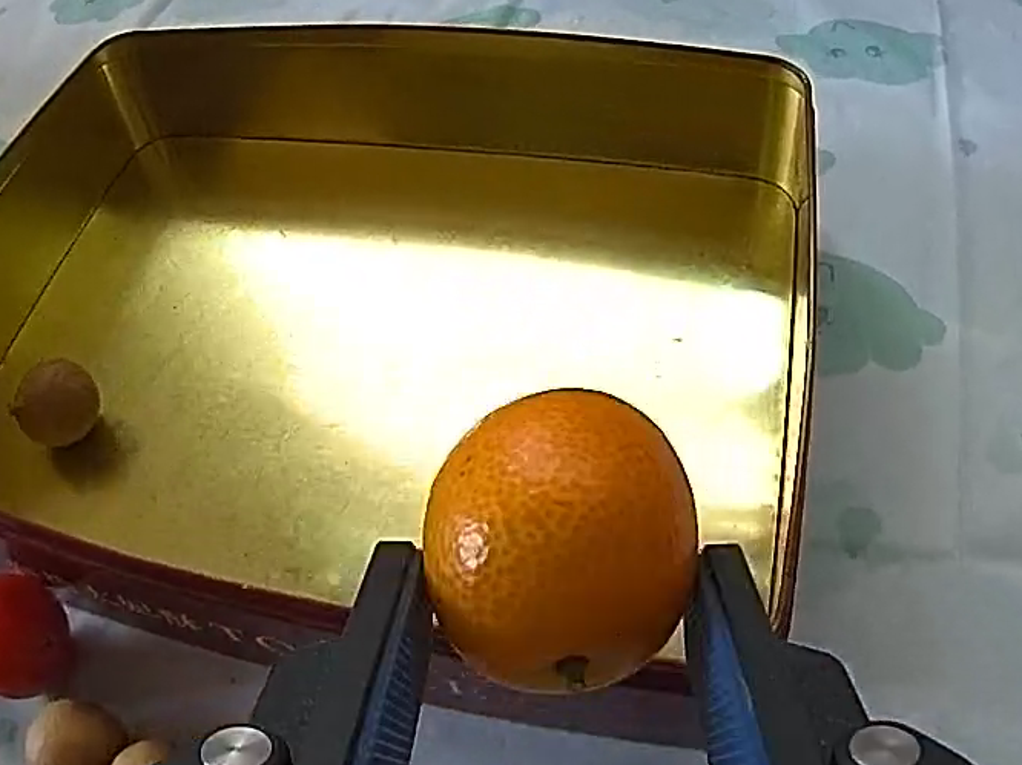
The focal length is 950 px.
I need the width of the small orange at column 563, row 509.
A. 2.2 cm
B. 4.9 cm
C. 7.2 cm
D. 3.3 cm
D.
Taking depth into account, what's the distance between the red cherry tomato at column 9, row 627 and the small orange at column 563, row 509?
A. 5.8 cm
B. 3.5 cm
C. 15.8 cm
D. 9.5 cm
C.
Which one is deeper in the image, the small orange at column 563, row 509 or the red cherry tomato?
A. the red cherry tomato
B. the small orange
A.
